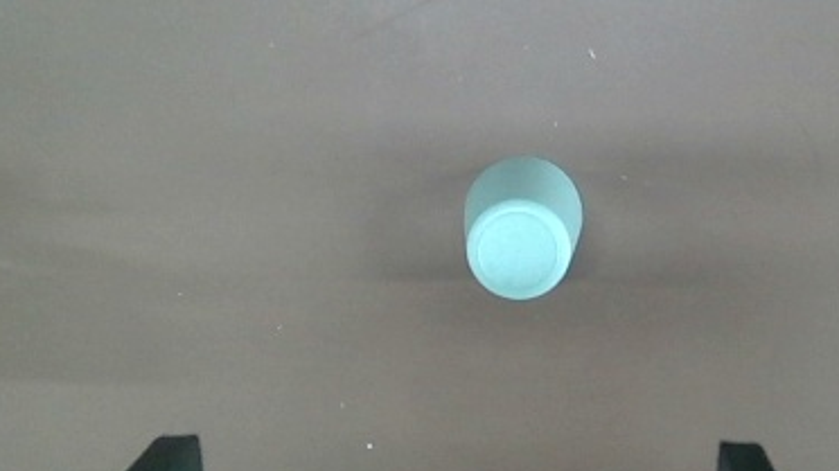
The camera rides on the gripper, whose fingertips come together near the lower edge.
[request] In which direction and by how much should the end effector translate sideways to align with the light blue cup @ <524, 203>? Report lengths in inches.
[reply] 0.5 in right
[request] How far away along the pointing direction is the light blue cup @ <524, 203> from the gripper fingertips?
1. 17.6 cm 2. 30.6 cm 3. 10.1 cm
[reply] 2
